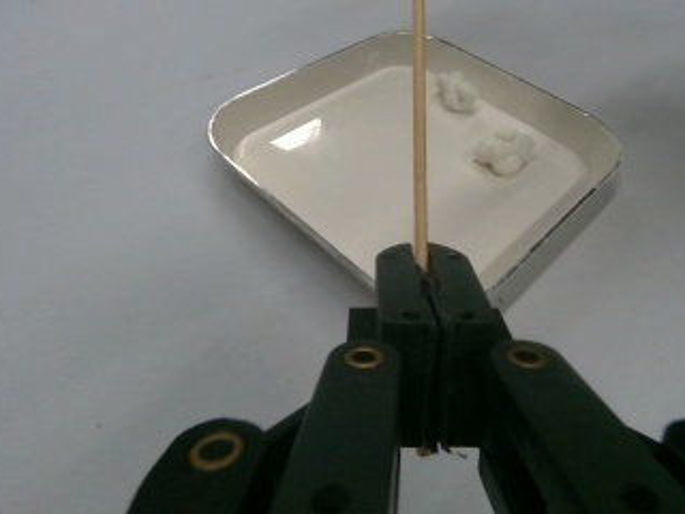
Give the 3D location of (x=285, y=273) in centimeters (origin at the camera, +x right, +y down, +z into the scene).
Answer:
(-2.2, 0.6, 18.3)

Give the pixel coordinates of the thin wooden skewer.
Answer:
(418, 127)

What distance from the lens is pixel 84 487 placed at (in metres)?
0.136

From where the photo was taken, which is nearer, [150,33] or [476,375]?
[476,375]

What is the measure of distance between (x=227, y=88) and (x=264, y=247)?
0.117 metres

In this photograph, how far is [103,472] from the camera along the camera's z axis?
0.454 feet

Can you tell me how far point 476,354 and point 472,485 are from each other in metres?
0.079

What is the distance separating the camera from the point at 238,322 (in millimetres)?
170

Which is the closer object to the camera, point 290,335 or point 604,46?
point 290,335

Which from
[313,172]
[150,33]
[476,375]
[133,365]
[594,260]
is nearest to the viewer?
[476,375]

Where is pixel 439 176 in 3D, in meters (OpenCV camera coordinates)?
(0.046, -0.037, 0.215)

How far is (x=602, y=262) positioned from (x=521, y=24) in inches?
8.35

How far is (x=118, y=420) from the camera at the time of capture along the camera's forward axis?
0.485 ft

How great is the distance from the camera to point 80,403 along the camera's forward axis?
0.496 ft

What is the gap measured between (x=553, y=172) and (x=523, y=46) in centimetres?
12.9

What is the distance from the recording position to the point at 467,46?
298mm

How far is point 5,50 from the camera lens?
28.1 centimetres

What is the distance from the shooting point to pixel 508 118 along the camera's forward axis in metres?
0.243
